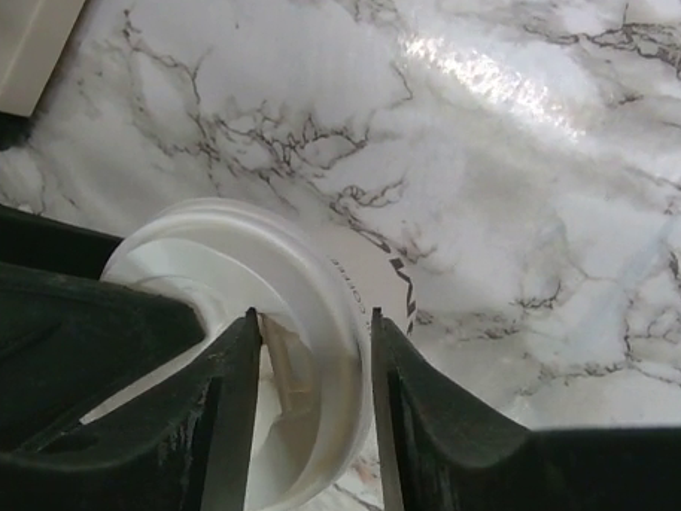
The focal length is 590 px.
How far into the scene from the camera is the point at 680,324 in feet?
0.714

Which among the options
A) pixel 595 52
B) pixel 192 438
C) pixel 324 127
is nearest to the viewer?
pixel 192 438

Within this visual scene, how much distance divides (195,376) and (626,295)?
18.0cm

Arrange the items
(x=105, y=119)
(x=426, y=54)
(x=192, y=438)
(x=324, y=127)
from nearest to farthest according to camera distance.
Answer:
(x=192, y=438) → (x=426, y=54) → (x=324, y=127) → (x=105, y=119)

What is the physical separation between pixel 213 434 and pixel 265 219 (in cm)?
7.0

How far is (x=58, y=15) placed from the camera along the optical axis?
0.949ft

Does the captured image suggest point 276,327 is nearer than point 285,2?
Yes

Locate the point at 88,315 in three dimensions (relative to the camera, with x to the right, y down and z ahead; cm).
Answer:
(-6.2, 1.5, 14.4)

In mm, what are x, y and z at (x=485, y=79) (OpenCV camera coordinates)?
(58, -71, 235)

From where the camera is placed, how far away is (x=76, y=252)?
0.194 metres

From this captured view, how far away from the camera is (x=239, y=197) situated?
0.932 feet

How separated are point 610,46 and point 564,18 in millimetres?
20

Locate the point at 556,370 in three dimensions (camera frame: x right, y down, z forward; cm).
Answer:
(8.8, 4.6, 23.7)

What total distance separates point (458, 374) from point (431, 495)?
19.5cm

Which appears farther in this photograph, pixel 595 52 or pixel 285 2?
pixel 285 2

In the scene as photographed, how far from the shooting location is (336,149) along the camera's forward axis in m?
0.262

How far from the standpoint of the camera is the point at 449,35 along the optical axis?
0.238 metres

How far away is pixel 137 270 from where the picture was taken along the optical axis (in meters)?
0.162

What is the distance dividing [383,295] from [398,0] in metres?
0.125

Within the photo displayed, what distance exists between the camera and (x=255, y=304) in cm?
15.0

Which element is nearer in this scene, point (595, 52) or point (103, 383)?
point (103, 383)

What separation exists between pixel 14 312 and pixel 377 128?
16.4 centimetres

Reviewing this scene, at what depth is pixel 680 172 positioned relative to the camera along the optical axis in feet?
0.696
